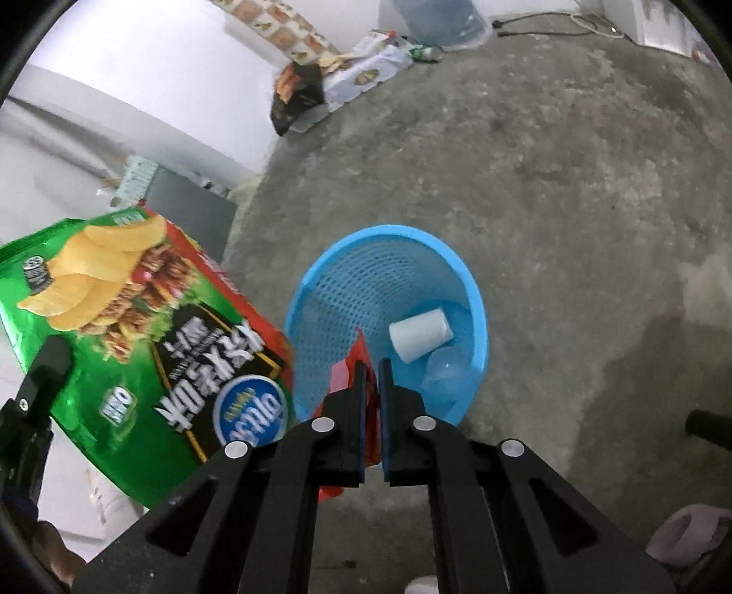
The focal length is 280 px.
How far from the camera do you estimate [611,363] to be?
0.312 meters

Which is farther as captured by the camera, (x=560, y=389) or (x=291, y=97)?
(x=291, y=97)

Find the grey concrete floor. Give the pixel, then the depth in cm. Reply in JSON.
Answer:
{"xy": [549, 182], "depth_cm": 42.1}

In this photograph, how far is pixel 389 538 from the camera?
0.425 m

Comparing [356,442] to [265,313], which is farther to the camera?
[265,313]

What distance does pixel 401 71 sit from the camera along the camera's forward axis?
0.737m

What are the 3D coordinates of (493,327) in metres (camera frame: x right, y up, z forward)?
(0.198, -0.037, 0.435)

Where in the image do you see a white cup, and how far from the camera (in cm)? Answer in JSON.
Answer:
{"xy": [419, 336], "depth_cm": 40.6}

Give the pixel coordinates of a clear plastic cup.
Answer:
(446, 370)

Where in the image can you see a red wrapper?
(352, 379)

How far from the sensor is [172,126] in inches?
27.74

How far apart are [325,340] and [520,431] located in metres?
0.337

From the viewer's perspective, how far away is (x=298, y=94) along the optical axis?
2.422 feet

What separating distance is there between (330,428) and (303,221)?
0.783 metres

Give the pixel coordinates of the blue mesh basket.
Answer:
[389, 320]

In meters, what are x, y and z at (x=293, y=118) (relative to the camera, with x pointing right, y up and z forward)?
(-0.292, 0.682, 0.832)

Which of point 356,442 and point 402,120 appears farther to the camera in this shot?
point 402,120

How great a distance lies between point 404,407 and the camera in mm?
89

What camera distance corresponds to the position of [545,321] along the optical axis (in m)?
0.388

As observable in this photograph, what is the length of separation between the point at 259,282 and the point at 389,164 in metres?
0.525

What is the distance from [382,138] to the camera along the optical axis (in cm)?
68.8

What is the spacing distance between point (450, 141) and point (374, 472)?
74.1 cm
